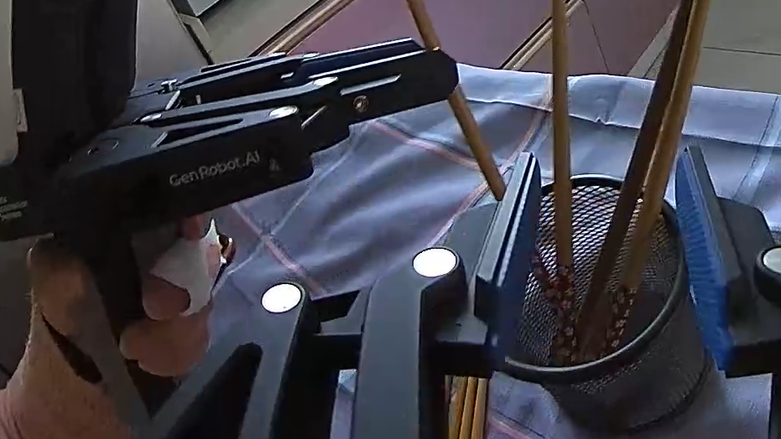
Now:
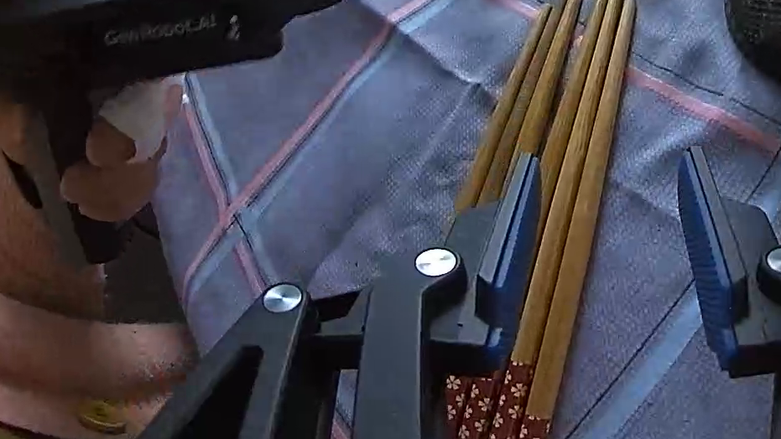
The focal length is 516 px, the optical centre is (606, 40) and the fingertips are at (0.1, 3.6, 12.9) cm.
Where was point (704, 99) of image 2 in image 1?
out of view
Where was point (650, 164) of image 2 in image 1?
out of view
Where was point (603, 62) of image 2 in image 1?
[470, 412]
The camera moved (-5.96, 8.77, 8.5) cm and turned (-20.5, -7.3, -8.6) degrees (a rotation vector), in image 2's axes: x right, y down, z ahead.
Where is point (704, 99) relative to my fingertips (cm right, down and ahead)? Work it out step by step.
Same point in image 1: out of view, so can't triangulate
Estimated depth ≈ 16.2 cm
Right of the camera = (x − centre x) × depth ÷ focal length = (704 − 606) × 16.2 ÷ 516 = 3.1 cm
Down from the camera = (y − centre y) × depth ÷ focal length = (99 − 40) × 16.2 ÷ 516 = 1.9 cm
From the fingertips = (right, down, depth) − fingertips = (3.1, 1.9, 16.2) − (0.1, 3.6, 12.9) = (3.0, -1.7, 3.3) cm
Between the fingers? no
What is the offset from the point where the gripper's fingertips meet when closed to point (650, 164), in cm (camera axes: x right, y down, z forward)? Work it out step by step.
Same point in image 1: out of view, so can't triangulate
Estimated depth ≈ 15.2 cm
Right of the camera = (x − centre x) × depth ÷ focal length = (650 − 606) × 15.2 ÷ 516 = 1.3 cm
Down from the camera = (y − centre y) × depth ÷ focal length = (164 − 40) × 15.2 ÷ 516 = 3.7 cm
From the fingertips = (right, down, depth) − fingertips = (1.3, 3.7, 15.2) − (0.1, 3.6, 12.9) = (1.2, 0.1, 2.3) cm
Between the fingers? no
